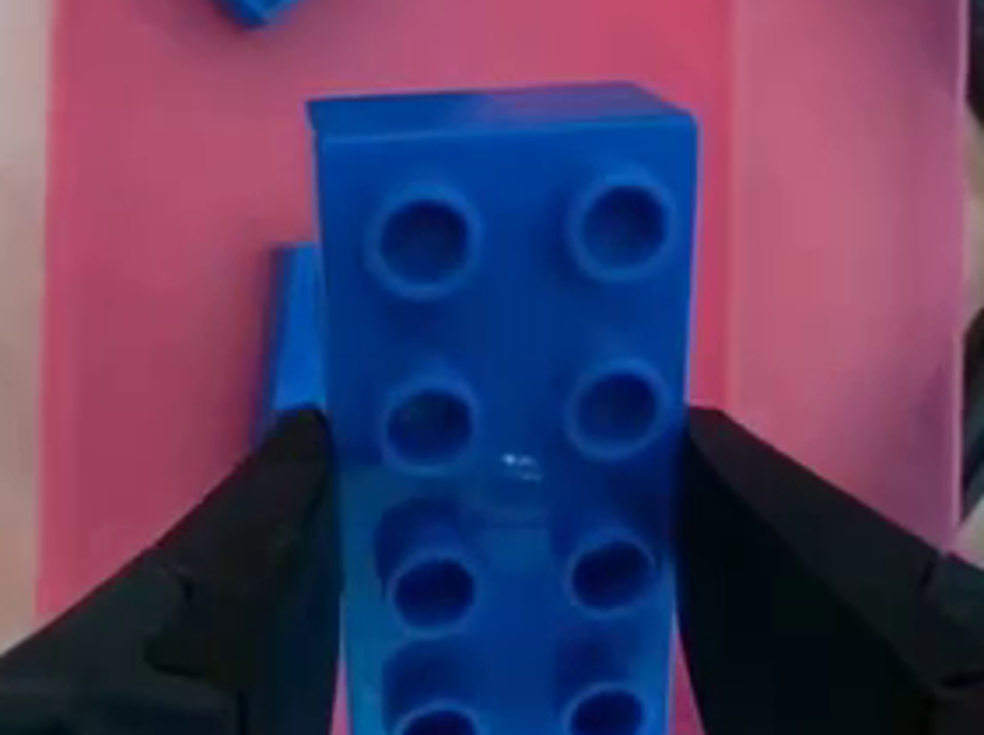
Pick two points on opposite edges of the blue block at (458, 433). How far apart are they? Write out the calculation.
Actual size ≈ 2.9 cm
Edges: (338, 440), (681, 421)
Apparent size = √((681 − 338)² + (440 − 421)²) = 344 px
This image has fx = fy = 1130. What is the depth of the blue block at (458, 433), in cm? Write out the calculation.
Distance from the camera = focal length × actual size / apparent size = 1130 × 2.9 / 344 = 9.5 cm
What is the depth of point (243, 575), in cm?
7.0
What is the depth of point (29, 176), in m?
0.235
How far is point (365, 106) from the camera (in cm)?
10.2
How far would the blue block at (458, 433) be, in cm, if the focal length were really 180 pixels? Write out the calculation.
Distance from the camera = focal length × actual size / apparent size = 180 × 2.9 / 344 = 1.5 cm
